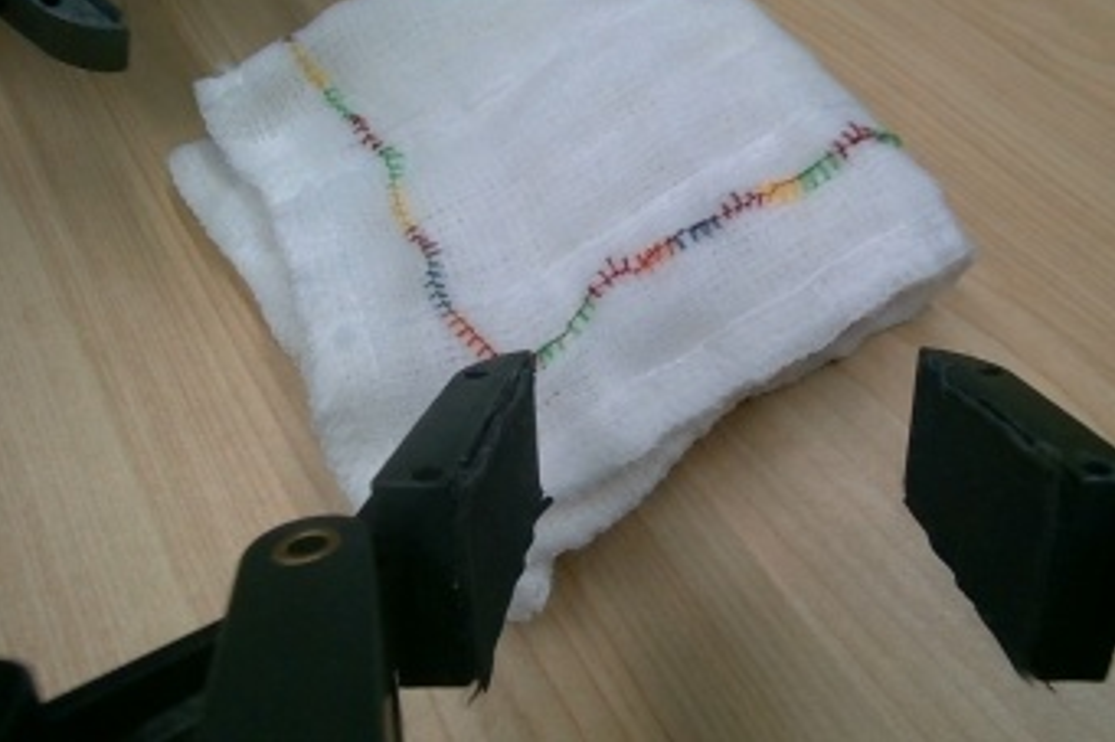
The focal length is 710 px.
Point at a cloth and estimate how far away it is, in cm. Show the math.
Location: (541, 161)
Edge pixels: (312, 390), (774, 26)
Apparent size = √((774 − 312)² + (390 − 26)²) = 588 px
True size ≈ 12.3 cm
Distance from the camera = focal length × true size ÷ apparent size = 710 × 12.3 ÷ 588 = 14.9 cm
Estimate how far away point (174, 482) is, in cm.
14.0
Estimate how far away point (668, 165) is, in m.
0.143
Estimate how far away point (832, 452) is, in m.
0.148
